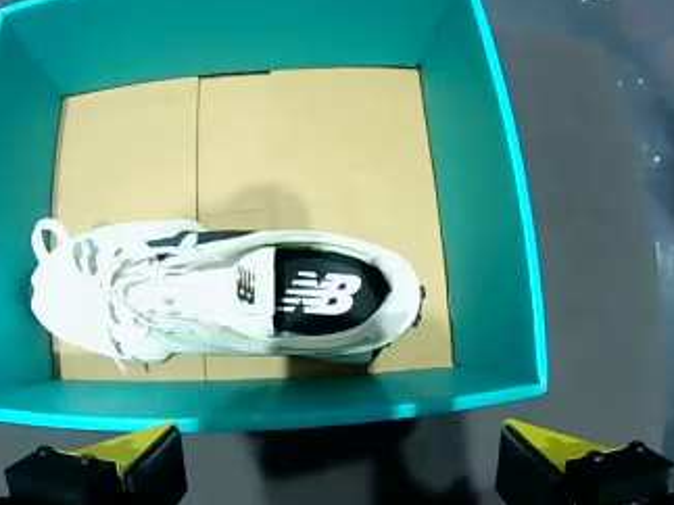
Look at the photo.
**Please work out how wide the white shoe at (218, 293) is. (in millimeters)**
That'd be about 76 mm.

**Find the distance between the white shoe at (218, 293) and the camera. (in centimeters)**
25.4 cm from the camera.

